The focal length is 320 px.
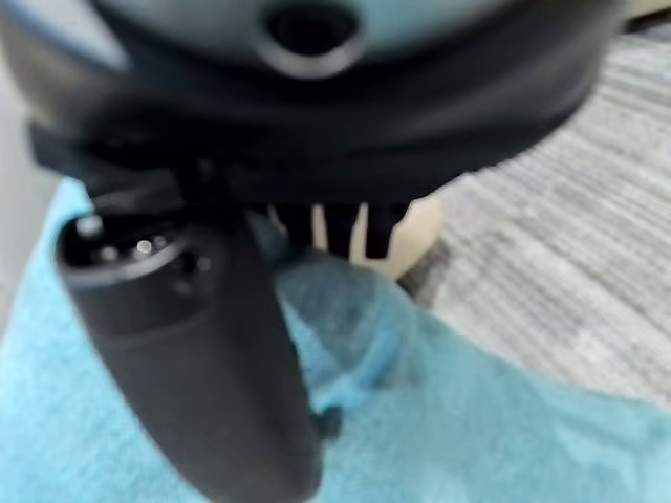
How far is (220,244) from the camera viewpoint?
0.066 m

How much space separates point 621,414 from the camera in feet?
0.697

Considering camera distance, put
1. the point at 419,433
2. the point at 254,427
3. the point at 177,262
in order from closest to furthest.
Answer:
the point at 177,262 → the point at 254,427 → the point at 419,433

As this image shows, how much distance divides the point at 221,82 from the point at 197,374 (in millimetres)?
61

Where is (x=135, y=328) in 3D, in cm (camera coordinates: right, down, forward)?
(-4.1, 1.4, 6.5)

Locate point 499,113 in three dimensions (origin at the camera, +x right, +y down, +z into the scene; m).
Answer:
(0.027, -0.024, 0.051)

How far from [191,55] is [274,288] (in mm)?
52

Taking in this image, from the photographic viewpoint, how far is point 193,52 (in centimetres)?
4.1

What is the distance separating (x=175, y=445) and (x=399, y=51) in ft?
0.322

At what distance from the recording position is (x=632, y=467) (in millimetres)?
189

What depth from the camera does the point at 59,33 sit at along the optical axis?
38 millimetres

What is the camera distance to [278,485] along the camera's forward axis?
3.89 inches

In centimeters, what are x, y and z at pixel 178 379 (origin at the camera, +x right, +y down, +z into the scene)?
(-3.6, 2.7, 7.2)

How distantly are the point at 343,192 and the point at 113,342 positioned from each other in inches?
2.26

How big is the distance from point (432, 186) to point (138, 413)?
0.282 feet

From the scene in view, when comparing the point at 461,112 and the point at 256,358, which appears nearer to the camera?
the point at 461,112

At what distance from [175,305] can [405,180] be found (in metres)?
0.054

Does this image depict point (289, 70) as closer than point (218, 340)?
Yes

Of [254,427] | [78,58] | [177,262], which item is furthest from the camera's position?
[254,427]

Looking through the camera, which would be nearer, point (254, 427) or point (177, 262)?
point (177, 262)

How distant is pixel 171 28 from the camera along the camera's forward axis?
0.039 m

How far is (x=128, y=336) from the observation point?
0.214 ft

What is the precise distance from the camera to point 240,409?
0.082 metres
